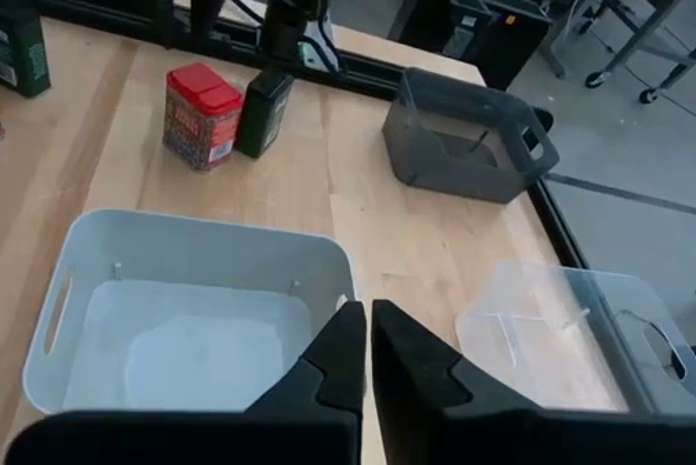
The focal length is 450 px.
Quick one: is the red-lidded boxy spice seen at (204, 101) right or left of the gripper in the frame? Return JSON.
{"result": "left"}

Quick one: down or up in the image to get the gripper clear of the red-lidded boxy spice? Return JSON.
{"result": "down"}

